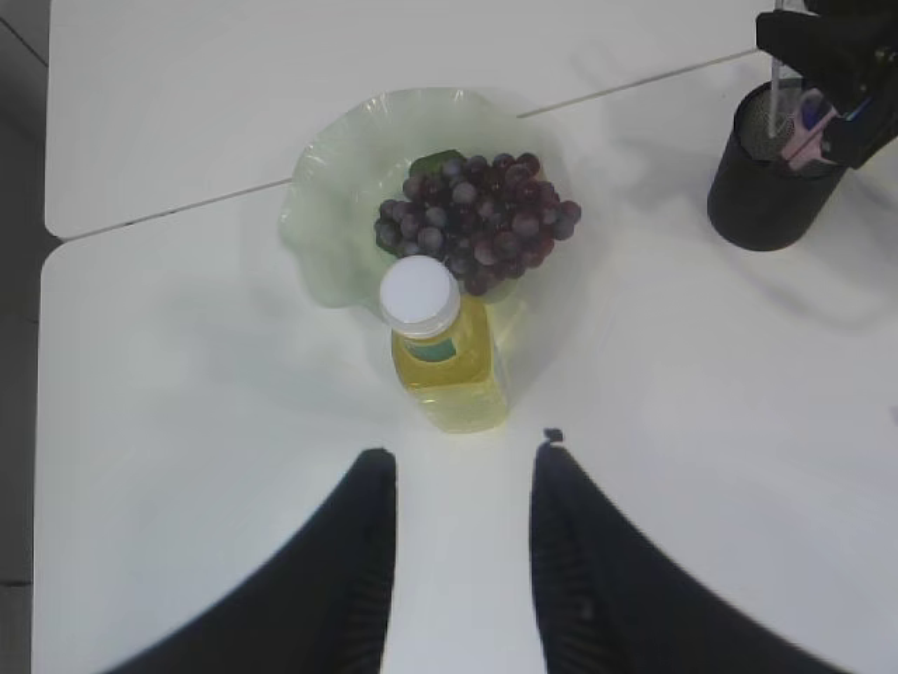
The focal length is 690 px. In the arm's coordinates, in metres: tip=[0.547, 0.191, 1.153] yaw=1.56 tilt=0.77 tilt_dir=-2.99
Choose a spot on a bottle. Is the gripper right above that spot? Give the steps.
Bottle: at (444, 350)
Spot straight below the gripper: (539, 582)
Gap right in the image ~ -0.043 m
Gap up in the image ~ 0.116 m
Image right, in the arm's axes = (cos(yaw), sin(yaw)) = (cos(1.56), sin(1.56)) = (0.011, 1.000)
Image up, in the arm's axes = (-sin(yaw), cos(yaw)) = (-1.000, 0.011)
Move = gap right * image right + gap up * image up = -0.043 * (0.011, 1.000) + 0.116 * (-1.000, 0.011) = (-0.116, -0.042) m
Target = tip + move = (0.547, 0.191) + (-0.116, -0.042) = (0.431, 0.149) m
Distance to move = sqrt((-0.116)**2 + (-0.042)**2) = 0.123 m
Lined up (within 0.02 m)? 0.123 >= 0.02, so no
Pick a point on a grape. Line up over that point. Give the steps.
Grape: at (525, 225)
Spot straight below the gripper: (539, 582)
Gap right in the image ~ 0.003 m
Gap up in the image ~ 0.225 m
Image right, in the arm's axes = (cos(yaw), sin(yaw)) = (cos(1.56), sin(1.56)) = (0.011, 1.000)
Image up, in the arm's axes = (-sin(yaw), cos(yaw)) = (-1.000, 0.011)
Move = gap right * image right + gap up * image up = 0.003 * (0.011, 1.000) + 0.225 * (-1.000, 0.011) = (-0.225, 0.005) m
Target = tip + move = (0.547, 0.191) + (-0.225, 0.005) = (0.322, 0.196) m
Distance to move = sqrt((-0.225)**2 + 0.005**2) = 0.225 m
Lined up before moving (within 0.02 m)? 0.225 >= 0.02, so no
